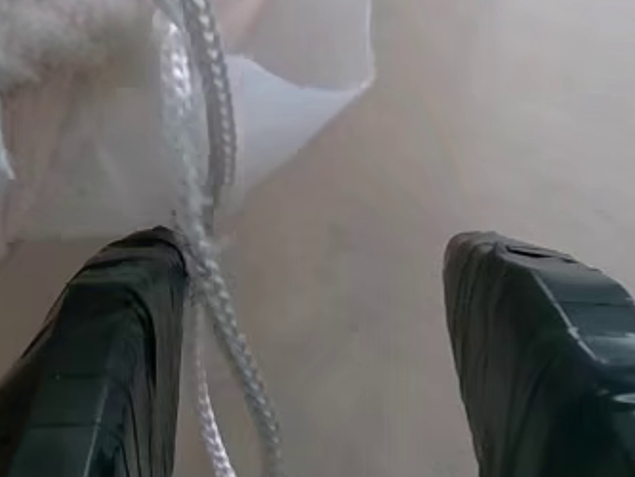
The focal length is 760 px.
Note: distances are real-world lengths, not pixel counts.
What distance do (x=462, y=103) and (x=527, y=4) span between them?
3.7 centimetres

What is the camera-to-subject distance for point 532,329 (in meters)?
0.076

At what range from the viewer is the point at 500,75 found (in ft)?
0.528

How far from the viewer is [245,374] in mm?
106

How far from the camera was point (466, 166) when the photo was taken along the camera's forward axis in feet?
0.481

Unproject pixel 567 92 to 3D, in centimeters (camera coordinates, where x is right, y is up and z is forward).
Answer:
(5.1, 3.0, 16.1)

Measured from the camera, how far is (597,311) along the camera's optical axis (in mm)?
73

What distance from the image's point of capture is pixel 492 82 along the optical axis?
0.159m

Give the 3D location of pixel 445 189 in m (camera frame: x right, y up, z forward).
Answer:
(0.023, 0.009, 0.143)

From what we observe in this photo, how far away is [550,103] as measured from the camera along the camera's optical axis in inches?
6.23

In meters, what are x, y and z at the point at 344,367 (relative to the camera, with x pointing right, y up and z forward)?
(0.004, -0.019, 0.113)

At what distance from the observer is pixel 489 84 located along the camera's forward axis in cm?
15.9

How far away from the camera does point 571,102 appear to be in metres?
0.159
